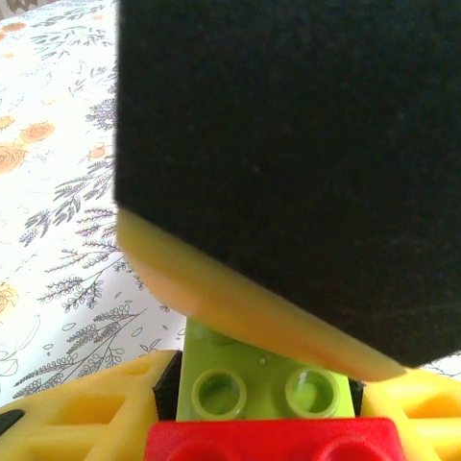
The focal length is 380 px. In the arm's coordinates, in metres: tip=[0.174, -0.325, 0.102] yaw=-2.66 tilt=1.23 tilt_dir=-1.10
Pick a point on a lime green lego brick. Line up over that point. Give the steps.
Lime green lego brick: pixel (231, 379)
Where the gripper would land: (257, 458)
Error right in the image ≈ -0.005 m
Error up in the image ≈ -0.012 m (measured in the arm's xy plane; from this camera angle, the point appears above the landing spot)
Image right, in the arm's axes = (cos(yaw), sin(yaw)) = (cos(-2.66), sin(-2.66)) = (-0.886, -0.463)
Image up, in the arm's axes = (-sin(yaw), cos(yaw)) = (0.463, -0.886)
Move = error right × image right + error up × image up = -0.005 × (-0.886, -0.463) + (-0.012) × (0.463, -0.886) = (-0.001, 0.013) m
New position = tip + move = (0.174, -0.325) + (-0.001, 0.013) = (0.173, -0.312) m
Distance to move = √((-0.001)² + 0.013²) = 0.013 m
Already lined up (within 0.02 m)? 0.013 < 0.02, so yes
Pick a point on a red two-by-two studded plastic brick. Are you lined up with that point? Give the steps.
Red two-by-two studded plastic brick: pixel (357, 439)
Where the gripper would land: (257, 458)
Error right in the image ≈ 0.014 m
Error up in the image ≈ -0.025 m (measured in the arm's xy plane; from this camera angle, the point appears above the landing spot)
Image right, in the arm's axes = (cos(yaw), sin(yaw)) = (cos(-2.66), sin(-2.66)) = (-0.886, -0.463)
Image up, in the arm's axes = (-sin(yaw), cos(yaw)) = (0.463, -0.886)
Move = error right × image right + error up × image up = 0.014 × (-0.886, -0.463) + (-0.025) × (0.463, -0.886) = (-0.024, 0.016) m
New position = tip + move = (0.174, -0.325) + (-0.024, 0.016) = (0.150, -0.309) m
Distance to move = √((-0.024)² + 0.016²) = 0.029 m
Lined up (within 0.02 m)? 0.029 ≥ 0.02, so no
